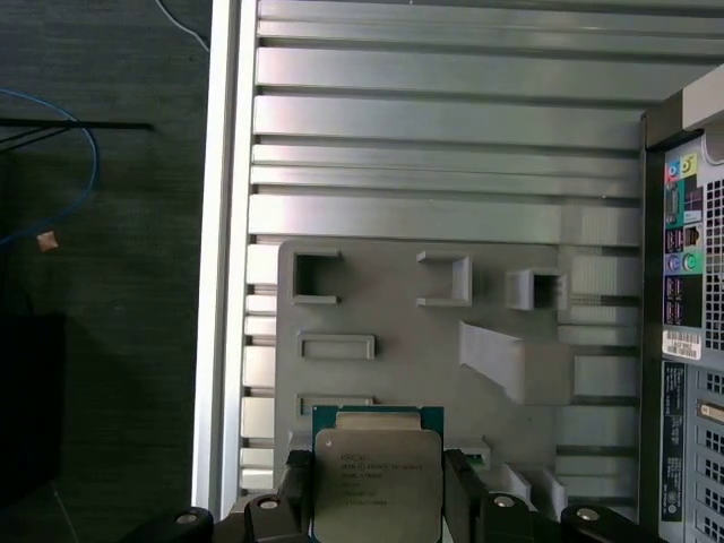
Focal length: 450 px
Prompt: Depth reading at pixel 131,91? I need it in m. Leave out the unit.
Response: 1.198

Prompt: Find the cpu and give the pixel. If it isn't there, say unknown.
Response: 376,490

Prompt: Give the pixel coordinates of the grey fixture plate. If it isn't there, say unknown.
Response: 390,307

